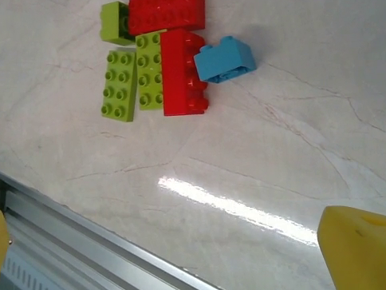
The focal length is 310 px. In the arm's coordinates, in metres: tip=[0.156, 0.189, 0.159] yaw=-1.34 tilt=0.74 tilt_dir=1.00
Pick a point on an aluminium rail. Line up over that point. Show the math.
Aluminium rail: at (65, 228)
Spot straight below the gripper: (276, 163)
Gap right in the picture ≈ -0.225 m
Gap up in the picture ≈ -0.086 m
Picture right, in the arm's axes = (cos(yaw), sin(yaw)) = (cos(-1.34), sin(-1.34)) = (0.229, -0.973)
Picture up, in the arm's axes = (-sin(yaw), cos(yaw)) = (0.973, 0.229)
Move = gap right × picture right + gap up × picture up = -0.225 × (0.229, -0.973) + (-0.086) × (0.973, 0.229) = (-0.135, 0.199) m
Goal = tip + move = (0.156, 0.189) + (-0.135, 0.199) = (0.021, 0.388) m
Distance to move = √((-0.135)² + 0.199²) = 0.240 m
Lined up already (within 0.02 m)? 0.240 ≥ 0.02, so no
